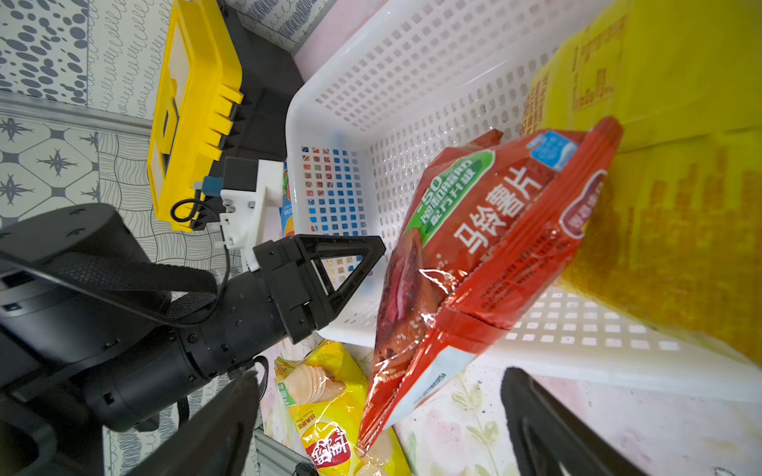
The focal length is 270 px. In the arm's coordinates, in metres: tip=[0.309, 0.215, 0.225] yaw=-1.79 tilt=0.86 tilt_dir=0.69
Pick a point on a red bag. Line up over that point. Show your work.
Red bag: at (504, 202)
Spot straight below the gripper: (423, 357)
Error right in the picture ≈ 0.030 m
Error up in the picture ≈ 0.062 m
Picture right, in the arm's axes = (cos(yaw), sin(yaw)) = (cos(-1.79), sin(-1.79)) = (-0.217, -0.976)
Picture up, in the arm's axes = (-sin(yaw), cos(yaw)) = (0.976, -0.217)
Move = error right · picture right + error up · picture up = 0.030 · (-0.217, -0.976) + 0.062 · (0.976, -0.217) = (0.054, -0.043) m
Goal = tip + move = (0.309, 0.215) + (0.054, -0.043) = (0.363, 0.172) m
Distance to move = √(0.054² + (-0.043)²) = 0.069 m
Lined up before moving (within 0.02 m)? 0.069 ≥ 0.02, so no
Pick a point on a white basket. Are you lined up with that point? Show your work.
White basket: at (427, 80)
Spot straight below the gripper: (423, 357)
Error right in the picture ≈ -0.083 m
Error up in the picture ≈ 0.201 m
Picture right, in the arm's axes = (cos(yaw), sin(yaw)) = (cos(-1.79), sin(-1.79)) = (-0.217, -0.976)
Picture up, in the arm's axes = (-sin(yaw), cos(yaw)) = (0.976, -0.217)
Move = error right · picture right + error up · picture up = -0.083 · (-0.217, -0.976) + 0.201 · (0.976, -0.217) = (0.214, 0.037) m
Goal = tip + move = (0.309, 0.215) + (0.214, 0.037) = (0.523, 0.252) m
Distance to move = √(0.214² + 0.037²) = 0.217 m
Lined up (within 0.02 m)? 0.217 ≥ 0.02, so no
